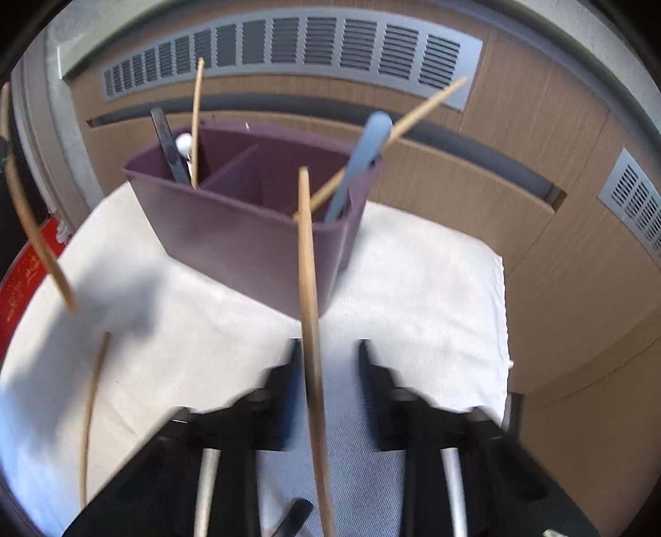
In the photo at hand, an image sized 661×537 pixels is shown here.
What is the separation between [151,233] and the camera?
235mm

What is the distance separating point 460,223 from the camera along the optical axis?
0.265 meters

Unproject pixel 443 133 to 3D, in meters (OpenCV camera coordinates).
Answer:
(0.114, -0.145, 0.203)

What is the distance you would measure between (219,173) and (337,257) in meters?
0.096

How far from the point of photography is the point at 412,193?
262 mm

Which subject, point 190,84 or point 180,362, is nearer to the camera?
point 180,362

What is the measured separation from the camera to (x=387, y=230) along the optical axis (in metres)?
0.259

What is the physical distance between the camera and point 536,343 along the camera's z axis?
366 millimetres

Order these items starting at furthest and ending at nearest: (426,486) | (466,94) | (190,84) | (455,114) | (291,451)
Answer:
(190,84), (455,114), (466,94), (291,451), (426,486)

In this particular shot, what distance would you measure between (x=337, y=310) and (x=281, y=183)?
4.34 inches

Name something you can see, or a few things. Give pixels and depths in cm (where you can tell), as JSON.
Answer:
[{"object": "purple holder", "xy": [231, 231], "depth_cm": 13.4}, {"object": "chopstick", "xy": [309, 264]}]

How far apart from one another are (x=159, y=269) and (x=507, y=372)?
33.7 cm

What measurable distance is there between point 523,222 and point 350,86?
0.240 m

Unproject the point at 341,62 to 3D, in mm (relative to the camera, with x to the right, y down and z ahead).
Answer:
(12, -205, 175)

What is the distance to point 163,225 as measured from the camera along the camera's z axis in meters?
0.171

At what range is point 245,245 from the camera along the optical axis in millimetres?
140

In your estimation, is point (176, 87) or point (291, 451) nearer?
point (291, 451)

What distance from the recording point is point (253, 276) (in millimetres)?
167
